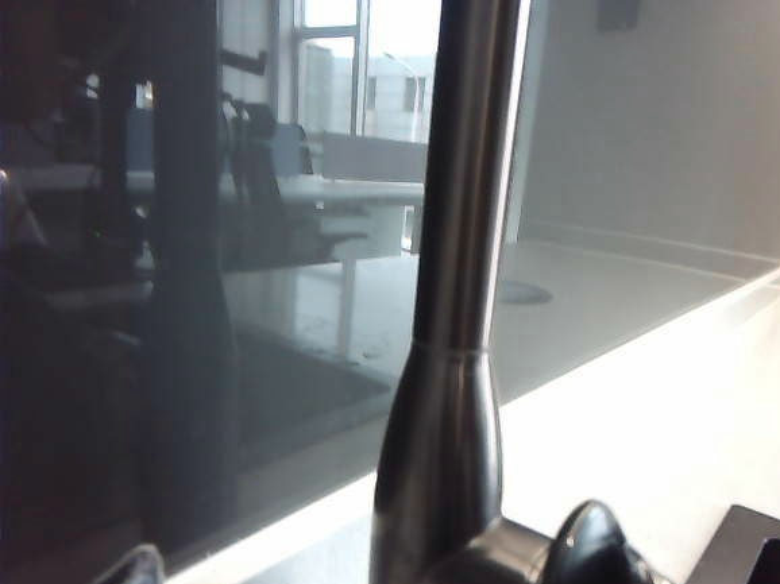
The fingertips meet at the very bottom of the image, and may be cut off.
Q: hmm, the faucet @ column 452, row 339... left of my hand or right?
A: Should be right.
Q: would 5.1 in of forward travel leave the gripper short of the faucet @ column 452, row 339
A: no
